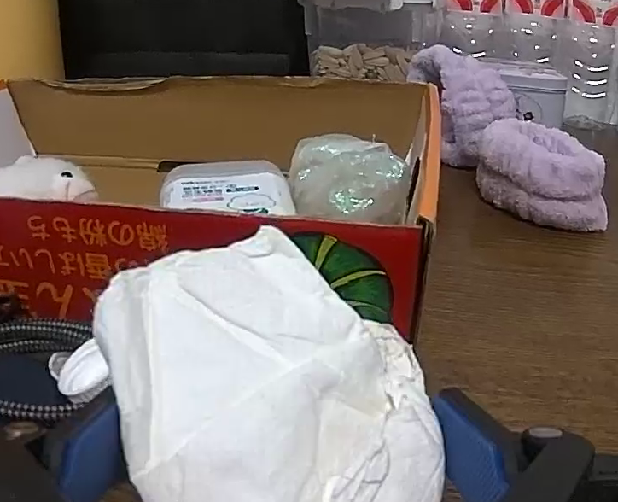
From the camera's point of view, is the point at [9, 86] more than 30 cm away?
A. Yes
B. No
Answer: A. Yes
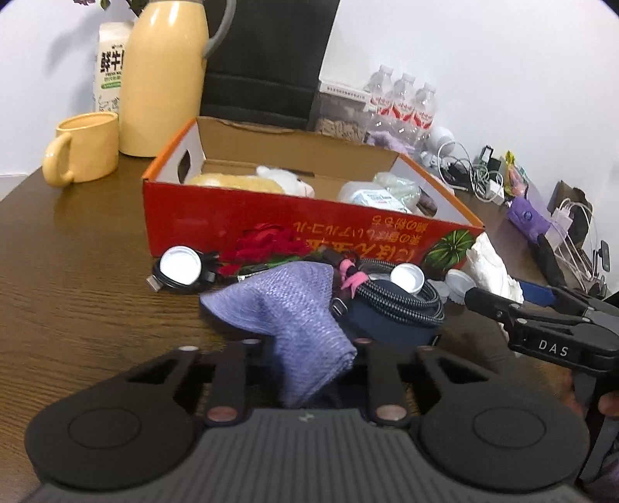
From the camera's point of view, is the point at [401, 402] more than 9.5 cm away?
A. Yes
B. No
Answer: B. No
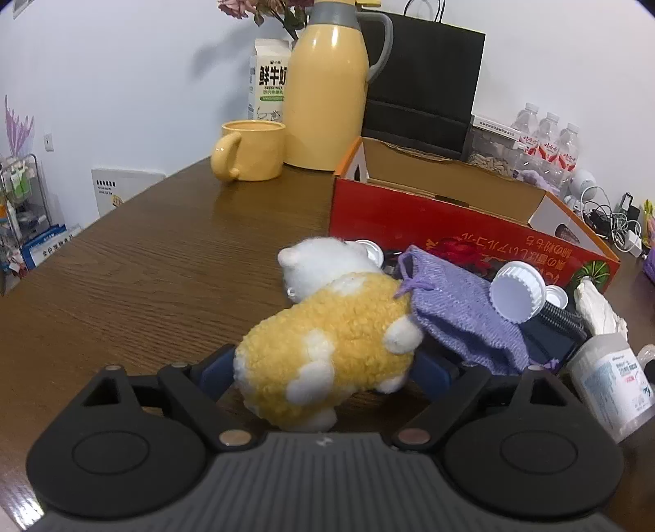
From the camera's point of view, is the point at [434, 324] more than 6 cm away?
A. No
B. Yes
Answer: B. Yes
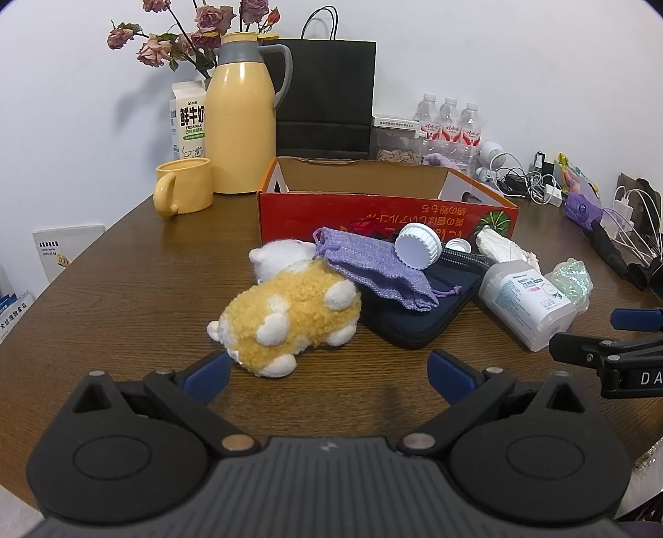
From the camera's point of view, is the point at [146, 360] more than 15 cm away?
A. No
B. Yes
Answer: B. Yes
